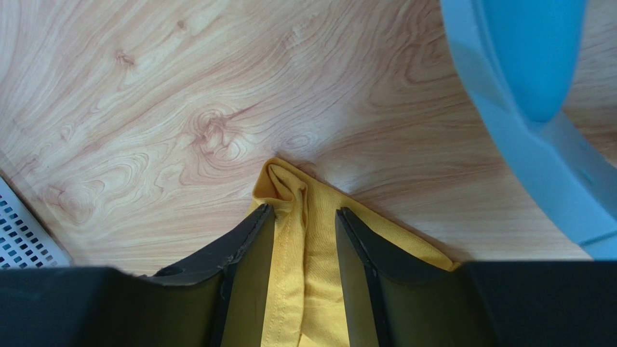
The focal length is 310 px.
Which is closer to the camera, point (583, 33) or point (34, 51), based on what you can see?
point (583, 33)

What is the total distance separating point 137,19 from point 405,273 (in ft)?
0.577

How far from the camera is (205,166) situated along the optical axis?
192 mm

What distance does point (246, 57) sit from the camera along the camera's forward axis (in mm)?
138

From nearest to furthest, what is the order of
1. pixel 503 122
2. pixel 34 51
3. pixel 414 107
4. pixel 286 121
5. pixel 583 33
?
pixel 503 122, pixel 583 33, pixel 414 107, pixel 286 121, pixel 34 51

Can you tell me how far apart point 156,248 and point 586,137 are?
1.009 ft

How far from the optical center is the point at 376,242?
0.093 meters

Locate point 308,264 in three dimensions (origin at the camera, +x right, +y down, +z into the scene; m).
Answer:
(0.002, 0.052, 0.175)

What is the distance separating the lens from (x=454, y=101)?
105mm

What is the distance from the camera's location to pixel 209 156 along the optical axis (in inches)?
7.27

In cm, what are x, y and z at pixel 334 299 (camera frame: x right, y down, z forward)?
(1.8, 7.4, 18.0)

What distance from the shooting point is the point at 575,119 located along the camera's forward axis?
0.091m

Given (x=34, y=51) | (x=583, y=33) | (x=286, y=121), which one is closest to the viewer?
(x=583, y=33)

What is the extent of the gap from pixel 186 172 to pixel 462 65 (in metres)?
0.182

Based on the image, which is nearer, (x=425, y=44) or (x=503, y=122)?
(x=503, y=122)

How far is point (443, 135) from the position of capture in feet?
0.369

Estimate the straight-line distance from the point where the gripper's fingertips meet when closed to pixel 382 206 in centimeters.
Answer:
3.7

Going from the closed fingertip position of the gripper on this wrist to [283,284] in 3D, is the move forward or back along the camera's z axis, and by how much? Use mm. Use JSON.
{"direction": "forward", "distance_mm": 38}

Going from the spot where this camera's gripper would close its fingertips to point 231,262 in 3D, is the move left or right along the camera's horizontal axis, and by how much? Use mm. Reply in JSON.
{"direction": "left", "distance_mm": 18}

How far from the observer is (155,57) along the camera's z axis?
0.167 meters

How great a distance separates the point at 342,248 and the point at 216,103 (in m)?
0.099

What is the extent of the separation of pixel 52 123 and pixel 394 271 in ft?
1.057

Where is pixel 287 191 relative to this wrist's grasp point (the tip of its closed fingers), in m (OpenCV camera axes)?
(-0.008, -0.007, 0.009)

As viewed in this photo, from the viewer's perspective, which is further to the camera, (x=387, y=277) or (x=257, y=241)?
(x=257, y=241)

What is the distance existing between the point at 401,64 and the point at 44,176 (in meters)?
0.410

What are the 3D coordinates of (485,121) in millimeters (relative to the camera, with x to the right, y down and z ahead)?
(37, -10, 63)

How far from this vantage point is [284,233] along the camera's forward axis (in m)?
0.171
